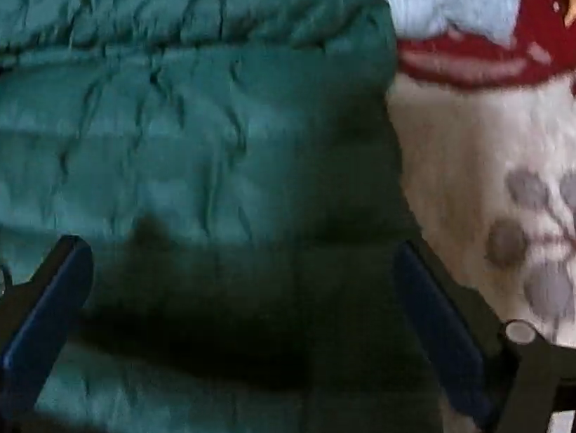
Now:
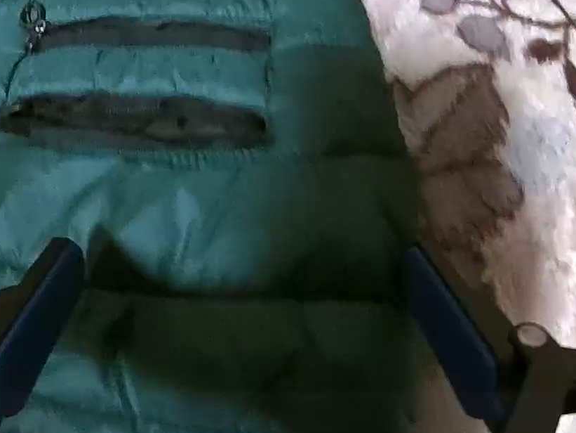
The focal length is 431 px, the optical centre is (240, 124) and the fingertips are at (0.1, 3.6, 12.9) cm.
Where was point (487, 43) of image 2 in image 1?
[554, 305]
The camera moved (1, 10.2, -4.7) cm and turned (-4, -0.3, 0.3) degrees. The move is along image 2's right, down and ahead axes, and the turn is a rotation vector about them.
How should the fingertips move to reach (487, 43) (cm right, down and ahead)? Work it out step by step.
Match in image 1: (554, 305)
Lens distortion: too large to triangulate
Depth ≈ 18.2 cm
Right of the camera ≈ 12.1 cm
Down from the camera ≈ -3.9 cm
Offset = (right, down, depth) − fingertips = (12.1, -3.9, 18.2) − (0.1, 3.6, 12.9) = (12.0, -7.5, 5.3) cm
Is that point where the fingertips would close? no
